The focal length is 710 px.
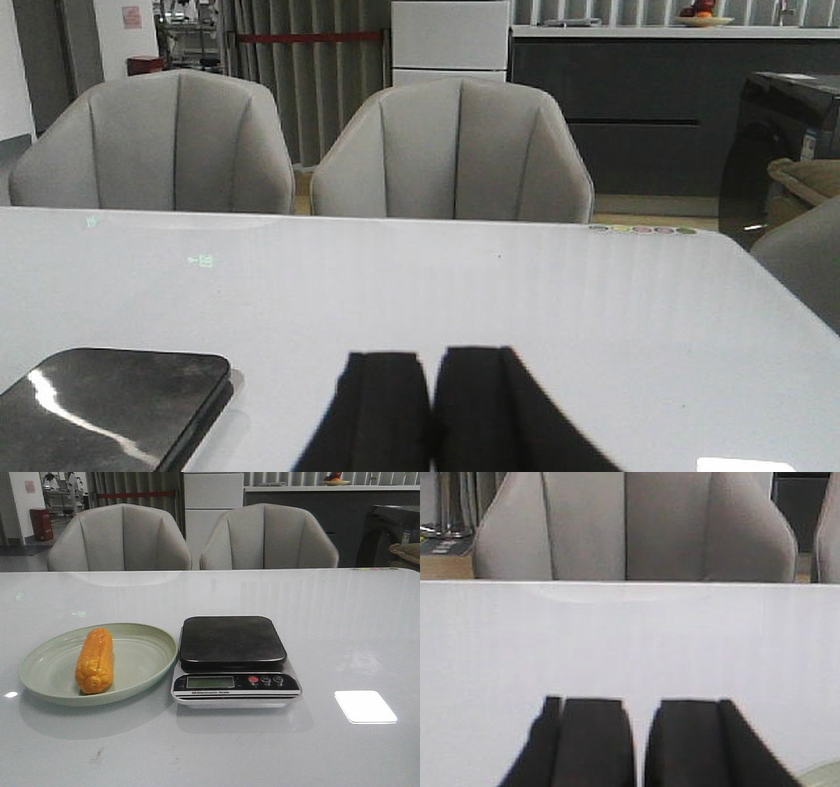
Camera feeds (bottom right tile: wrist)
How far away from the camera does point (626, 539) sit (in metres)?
1.17

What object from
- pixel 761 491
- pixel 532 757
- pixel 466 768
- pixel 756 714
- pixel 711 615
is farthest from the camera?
pixel 761 491

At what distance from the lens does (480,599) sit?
0.83m

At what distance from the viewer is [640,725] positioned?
0.56 metres

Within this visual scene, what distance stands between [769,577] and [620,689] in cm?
53.1

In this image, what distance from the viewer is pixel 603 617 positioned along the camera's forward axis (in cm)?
78.0

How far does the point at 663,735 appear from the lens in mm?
103

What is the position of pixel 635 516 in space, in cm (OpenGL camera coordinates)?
(0.8, 18.8, -116.3)

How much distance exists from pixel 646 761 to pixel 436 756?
1.447ft

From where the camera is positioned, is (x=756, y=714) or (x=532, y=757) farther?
(x=756, y=714)

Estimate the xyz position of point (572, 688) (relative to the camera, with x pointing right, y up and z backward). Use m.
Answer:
(-0.049, -0.050, -0.619)

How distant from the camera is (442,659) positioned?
0.68 m

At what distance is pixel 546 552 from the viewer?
1110 mm

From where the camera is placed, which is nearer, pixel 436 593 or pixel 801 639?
pixel 801 639

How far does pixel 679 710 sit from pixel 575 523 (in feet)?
3.42

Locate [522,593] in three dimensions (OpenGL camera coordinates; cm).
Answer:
(-13.0, 4.3, -85.7)

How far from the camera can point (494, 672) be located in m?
0.65

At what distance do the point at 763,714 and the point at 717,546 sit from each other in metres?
0.58

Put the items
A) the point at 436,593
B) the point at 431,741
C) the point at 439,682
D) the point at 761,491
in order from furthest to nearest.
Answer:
1. the point at 761,491
2. the point at 436,593
3. the point at 439,682
4. the point at 431,741

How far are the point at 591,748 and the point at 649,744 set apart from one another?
0.036ft

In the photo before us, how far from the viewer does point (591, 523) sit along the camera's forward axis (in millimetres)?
1142

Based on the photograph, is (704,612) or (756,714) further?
(704,612)
